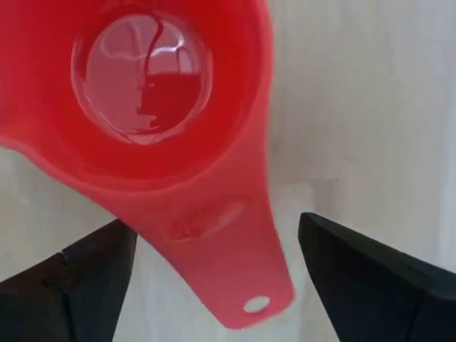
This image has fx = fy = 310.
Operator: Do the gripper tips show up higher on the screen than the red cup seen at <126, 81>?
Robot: No.
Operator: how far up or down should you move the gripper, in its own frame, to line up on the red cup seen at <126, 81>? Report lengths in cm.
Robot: You'd move 4.7 centimetres up.
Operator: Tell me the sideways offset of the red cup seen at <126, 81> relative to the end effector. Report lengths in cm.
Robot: Estimate: 3.3 centimetres left.
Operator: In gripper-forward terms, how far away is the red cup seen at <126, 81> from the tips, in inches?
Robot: 0.9 inches.
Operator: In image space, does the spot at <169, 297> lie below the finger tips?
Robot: Yes.
